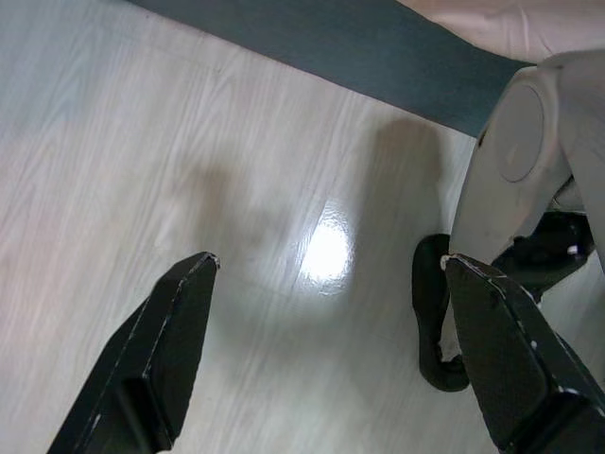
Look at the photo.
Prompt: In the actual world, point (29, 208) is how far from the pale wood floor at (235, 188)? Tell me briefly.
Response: Roughly 0.287 m.

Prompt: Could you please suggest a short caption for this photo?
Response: Open gripper above a pale surface

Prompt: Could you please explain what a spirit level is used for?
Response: A spirit level is used to check whether a surface is perfectly horizontal or vertical.

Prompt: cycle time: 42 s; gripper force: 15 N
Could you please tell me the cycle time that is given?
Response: 42 s

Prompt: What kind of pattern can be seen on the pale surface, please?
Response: Wood grain

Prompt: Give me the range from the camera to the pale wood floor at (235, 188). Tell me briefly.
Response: 0.535 m from the camera.

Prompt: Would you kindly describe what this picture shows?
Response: Two dark gripper fingers reach over a shiny, pale wood-grain surface, with a grey and black device on the right and a dark strip along the top.

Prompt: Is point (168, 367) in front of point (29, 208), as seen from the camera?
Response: Yes

